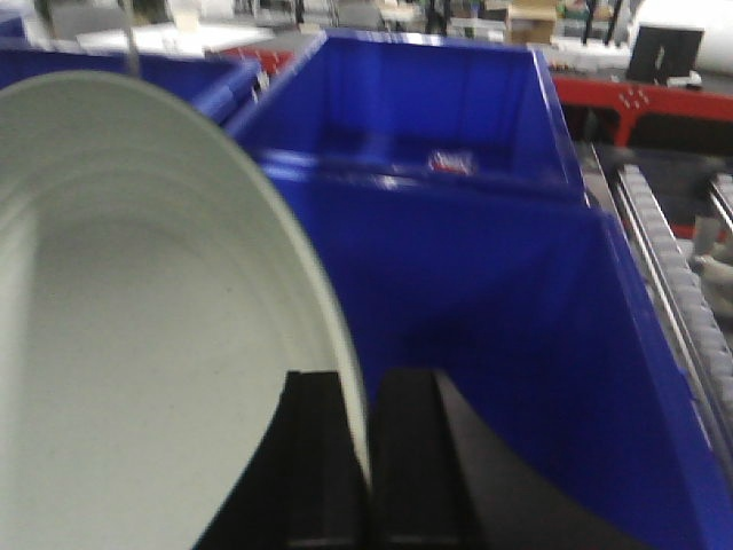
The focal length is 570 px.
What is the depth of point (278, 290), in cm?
15.0
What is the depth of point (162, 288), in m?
0.173
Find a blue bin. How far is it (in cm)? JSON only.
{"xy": [370, 102], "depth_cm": 97.8}
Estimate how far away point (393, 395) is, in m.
0.107
